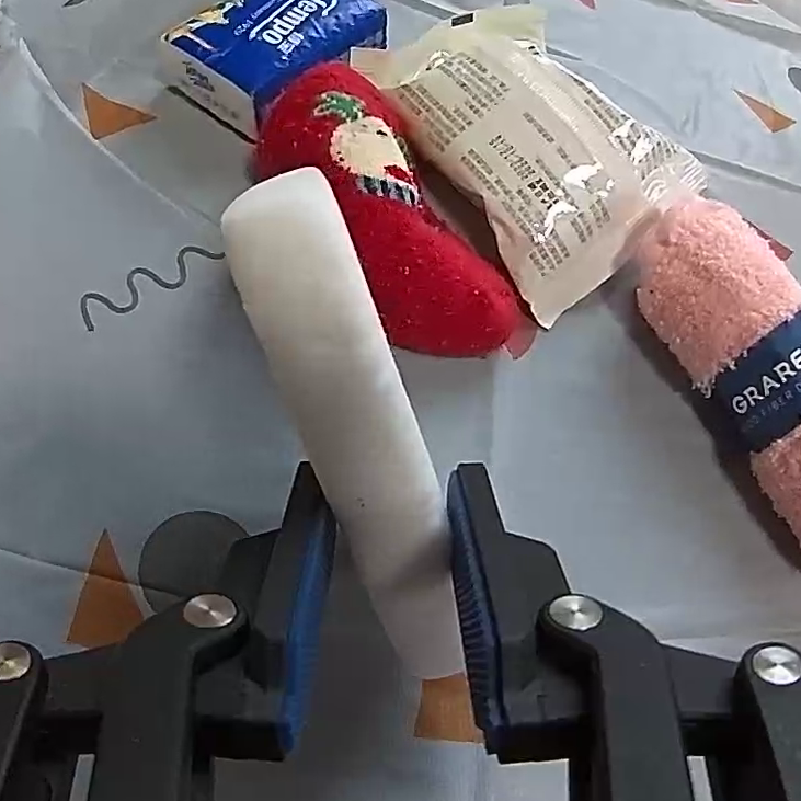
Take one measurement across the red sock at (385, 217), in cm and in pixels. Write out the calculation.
True size ≈ 10.1 cm
Edges: (285, 90), (491, 352)
Apparent size = √((491 - 285)² + (352 - 90)²) = 333 px
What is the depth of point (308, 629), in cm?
8.4
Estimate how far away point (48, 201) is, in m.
0.21
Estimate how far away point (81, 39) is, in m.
0.24
